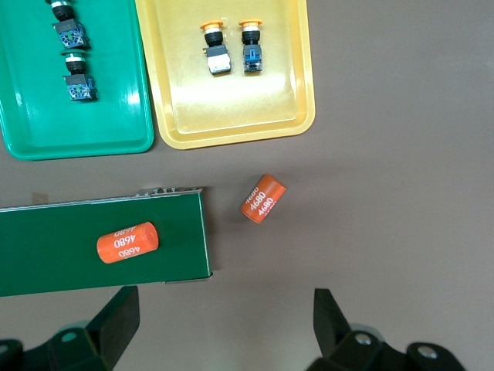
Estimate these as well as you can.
[request] Dragging the orange cylinder at (x=137, y=239) to the left in the image: away from the centre or toward the centre?
[reply] away from the centre
[request] Is a right pan the correct fix for the orange cylinder at (x=137, y=239) being off-centre?
[reply] no
